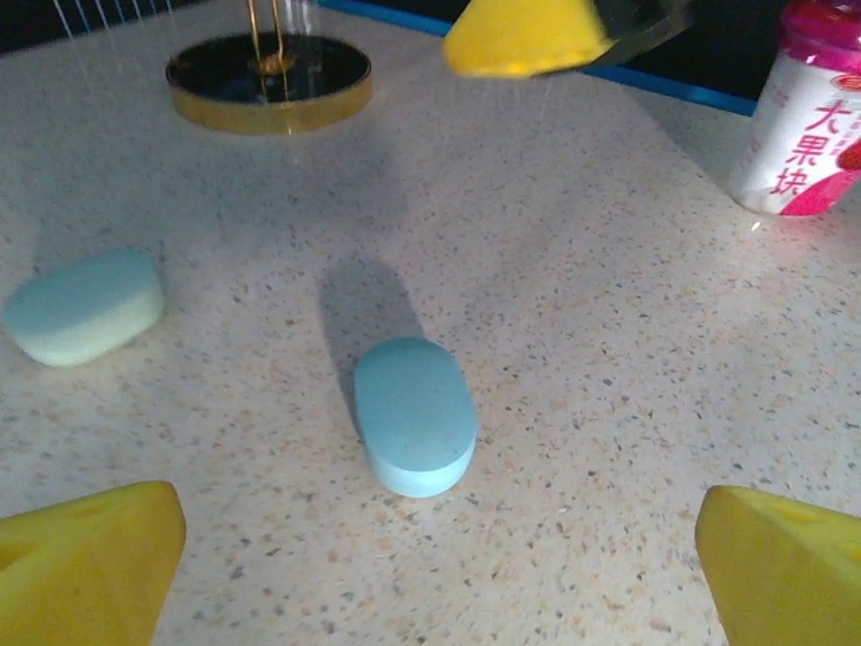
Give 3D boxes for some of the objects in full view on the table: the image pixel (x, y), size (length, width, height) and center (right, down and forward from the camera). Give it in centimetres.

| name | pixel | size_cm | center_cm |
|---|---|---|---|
| blue oval soap | [417, 416] | [5.6, 3.8, 2.7] | [-0.6, 3.6, 19.1] |

